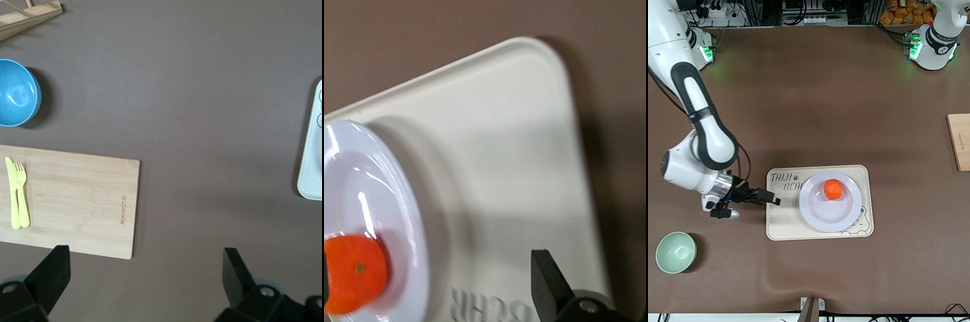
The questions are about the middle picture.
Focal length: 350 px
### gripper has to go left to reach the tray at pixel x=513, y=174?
no

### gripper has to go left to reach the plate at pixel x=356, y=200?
yes

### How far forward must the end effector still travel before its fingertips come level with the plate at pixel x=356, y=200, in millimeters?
Close to 204 mm.

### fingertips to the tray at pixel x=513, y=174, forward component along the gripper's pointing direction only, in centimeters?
That'd be 8.5 cm.

